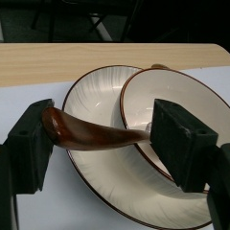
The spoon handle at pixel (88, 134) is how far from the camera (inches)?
3.0 inches
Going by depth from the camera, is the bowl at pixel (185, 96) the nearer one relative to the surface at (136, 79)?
nope
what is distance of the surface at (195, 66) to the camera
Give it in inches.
16.3 inches
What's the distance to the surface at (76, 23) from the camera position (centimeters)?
146.8 centimeters
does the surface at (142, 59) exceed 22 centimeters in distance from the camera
yep
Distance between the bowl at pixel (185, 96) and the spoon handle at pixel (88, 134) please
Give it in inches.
6.2 inches
